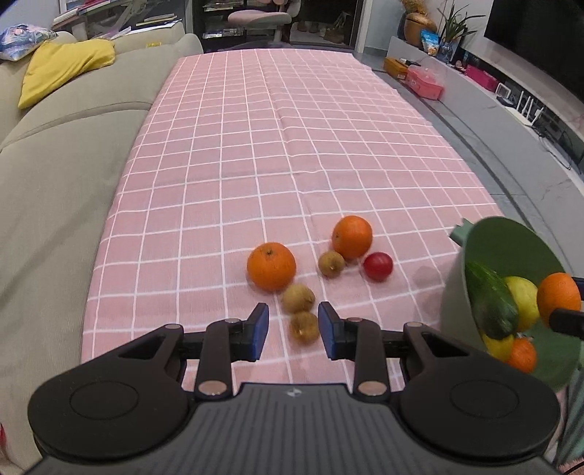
more remote of the red tomato near (377, 266) and the pink checked cloth near (292, 128): The pink checked cloth.
depth excess of the spot at (244, 105) over the spot at (500, 308): 13.9 in.
farther from viewpoint the spot at (485, 140) vs the spot at (110, 388): The spot at (485, 140).
the spot at (113, 305) z distance from camera: 9.2 in.
estimated depth of the spot at (262, 287): 9.8 in.
